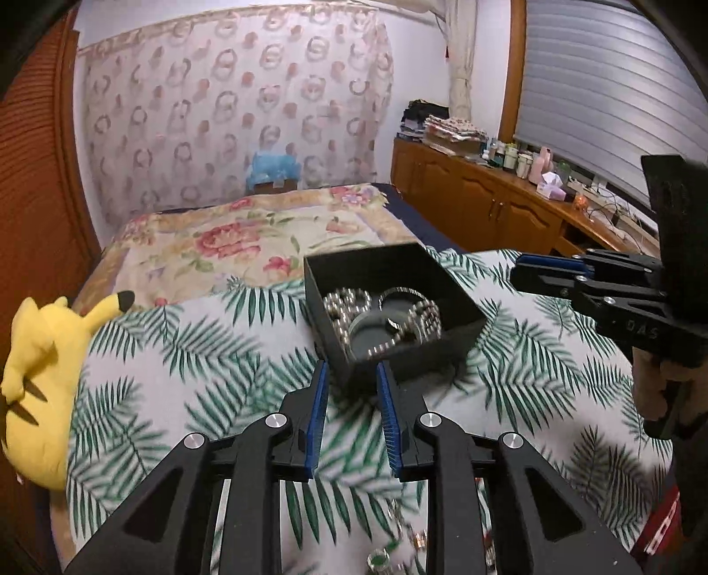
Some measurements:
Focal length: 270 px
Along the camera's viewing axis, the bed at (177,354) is 9 inches out.
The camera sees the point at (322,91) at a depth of 59 inches.
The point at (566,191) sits 42 inches from the camera.
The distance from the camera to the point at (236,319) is 10 inches.
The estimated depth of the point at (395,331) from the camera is 10 inches.
